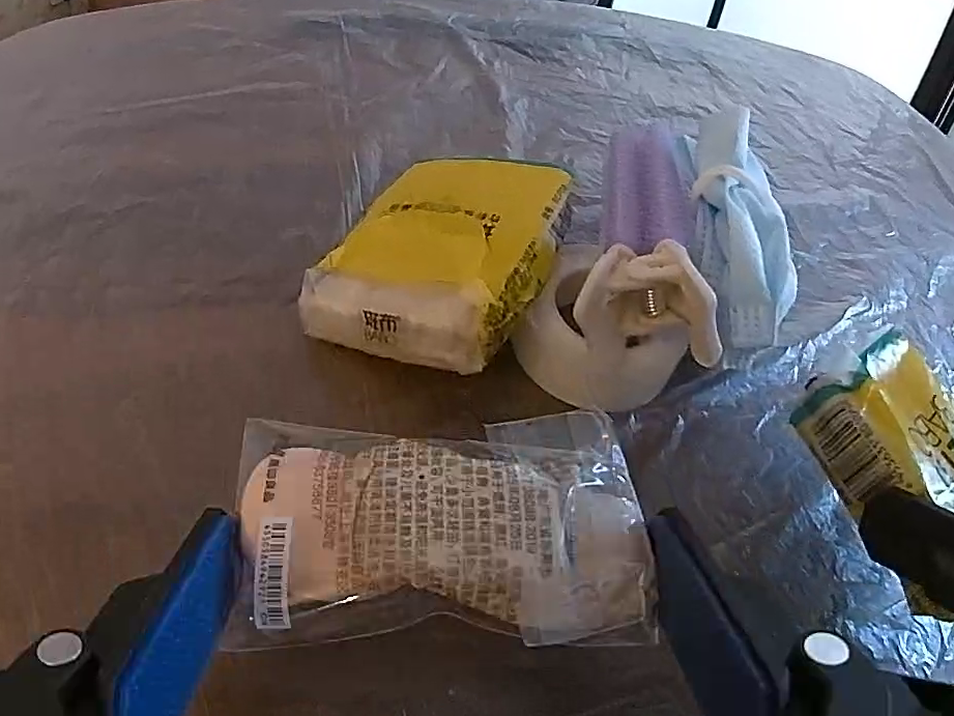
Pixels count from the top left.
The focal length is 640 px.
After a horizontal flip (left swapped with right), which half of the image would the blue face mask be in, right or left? left
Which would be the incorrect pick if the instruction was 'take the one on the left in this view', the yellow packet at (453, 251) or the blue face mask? the blue face mask
